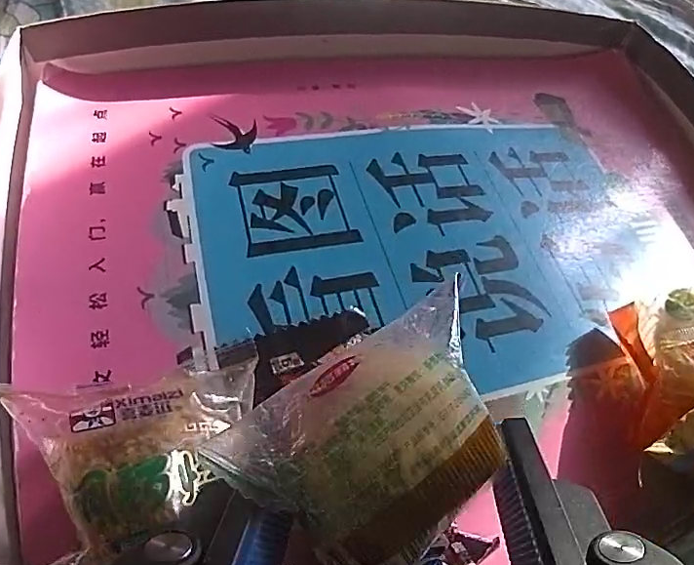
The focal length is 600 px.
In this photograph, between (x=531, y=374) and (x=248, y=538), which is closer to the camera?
(x=248, y=538)

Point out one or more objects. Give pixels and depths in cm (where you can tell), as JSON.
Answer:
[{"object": "clear-wrapped cake", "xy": [385, 428]}, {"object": "shallow box", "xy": [316, 20], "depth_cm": 23.9}]

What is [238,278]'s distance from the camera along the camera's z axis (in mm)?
178

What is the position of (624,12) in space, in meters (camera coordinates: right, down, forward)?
(0.204, -0.204, 0.384)

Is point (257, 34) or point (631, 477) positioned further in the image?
point (257, 34)

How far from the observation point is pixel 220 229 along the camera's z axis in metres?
0.188

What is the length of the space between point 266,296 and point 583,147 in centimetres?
15.6

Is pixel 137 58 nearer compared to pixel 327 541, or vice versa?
pixel 327 541

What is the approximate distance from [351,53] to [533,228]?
0.375ft

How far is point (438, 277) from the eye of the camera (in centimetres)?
18.8

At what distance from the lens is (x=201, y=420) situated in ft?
0.382

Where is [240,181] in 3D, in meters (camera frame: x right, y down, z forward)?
(-0.037, -0.034, 0.202)

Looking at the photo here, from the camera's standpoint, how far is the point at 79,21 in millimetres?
203

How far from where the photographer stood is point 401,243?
0.194m

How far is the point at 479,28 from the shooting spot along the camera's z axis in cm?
26.3

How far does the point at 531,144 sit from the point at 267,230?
11.9 cm

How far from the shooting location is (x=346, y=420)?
94mm

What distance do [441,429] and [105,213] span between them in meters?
0.136
